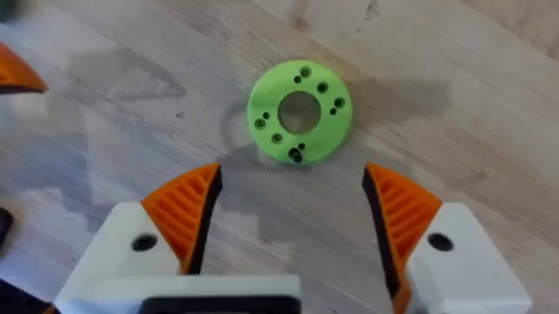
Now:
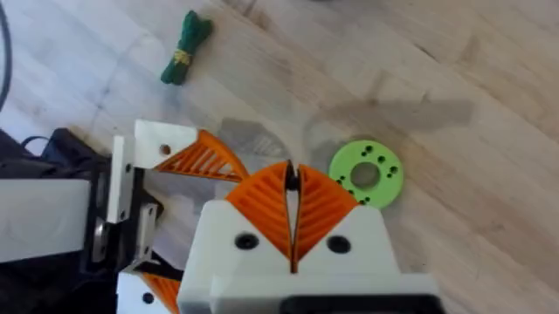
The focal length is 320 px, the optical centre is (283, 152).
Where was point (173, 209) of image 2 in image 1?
[28, 216]
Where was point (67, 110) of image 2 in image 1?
out of view
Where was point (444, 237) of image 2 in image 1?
hidden
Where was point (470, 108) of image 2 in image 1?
[431, 13]
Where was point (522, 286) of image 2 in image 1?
[516, 247]
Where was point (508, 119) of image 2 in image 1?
[483, 23]
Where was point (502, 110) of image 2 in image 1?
[474, 11]
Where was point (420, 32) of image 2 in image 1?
out of view
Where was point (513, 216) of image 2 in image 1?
[498, 158]
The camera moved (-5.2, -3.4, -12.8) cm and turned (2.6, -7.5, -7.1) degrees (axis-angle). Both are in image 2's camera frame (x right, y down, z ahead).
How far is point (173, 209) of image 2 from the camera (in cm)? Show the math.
Same point in image 1: (28, 216)
Lens distortion: small
With the camera's turn undone = (28, 216) rotated by (-2.6, 7.5, 7.1) degrees = (83, 198)
Disparity in x = 83 - 173 = -90 px
Pixels from centre = 83 - 283 = -200 px
Depth = (focal length * move right - pixels from centre * move ahead) / disparity = (320 * (-5.2) - (-200) * (-12.8)) / (-90) = (-1664 - 2560) / (-90) = -4224 / (-90) = 46.9 cm
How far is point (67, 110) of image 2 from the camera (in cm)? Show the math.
Same point in image 1: out of view, so can't triangulate
Depth by eye ~ 47.3 cm
